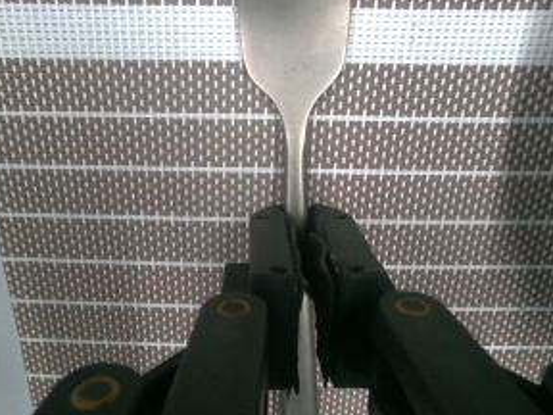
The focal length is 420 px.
[request] Estimate how far from the lens the point at (265, 208) is. Reply in plain English.
[reply] The point at (265, 208) appears at a camera distance of 0.104 metres.
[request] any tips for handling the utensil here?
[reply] Keep a firm grip on its narrow handle, since the smooth metal could slip or twist.
[request] Could you estimate how far the point at (108, 350) is from the camera? Reply in plain English.
[reply] As far as I can tell, the point at (108, 350) is 0.123 metres from the camera.
[request] Calculate the distance from the placemat near (477, 168) to the point at (108, 350). Reply in plain English.
[reply] Taking depth into account, the placemat near (477, 168) and the point at (108, 350) are 0.115 metres apart.
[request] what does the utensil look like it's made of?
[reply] It looks like silvery metal, probably stainless steel.
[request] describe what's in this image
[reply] A black two-fingered gripper is closed around the handle of a silvery metal utensil, above a brown and white woven mat with white stripes.
[request] What's the range from the camera to the placemat near (477, 168)? Reply in plain English.
[reply] The placemat near (477, 168) is at a depth of 0.105 metres.
